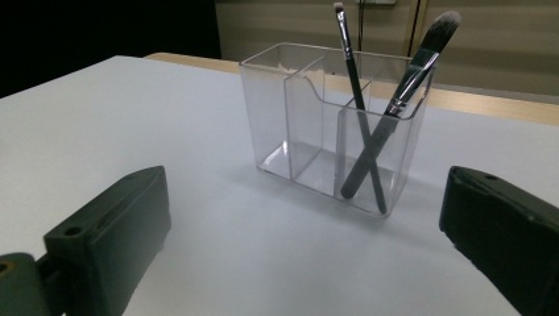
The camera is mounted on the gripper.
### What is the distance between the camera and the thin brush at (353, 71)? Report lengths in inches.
7.6 in

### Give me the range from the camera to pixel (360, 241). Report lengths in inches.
7.8 in

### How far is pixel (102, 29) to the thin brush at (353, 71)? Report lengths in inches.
37.8 in

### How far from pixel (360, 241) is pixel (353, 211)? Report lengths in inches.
1.1 in

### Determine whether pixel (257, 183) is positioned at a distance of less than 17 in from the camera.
Yes

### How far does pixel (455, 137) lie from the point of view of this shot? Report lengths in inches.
11.2 in

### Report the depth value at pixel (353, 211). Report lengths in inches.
8.7 in

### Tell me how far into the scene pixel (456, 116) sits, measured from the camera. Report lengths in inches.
12.5 in

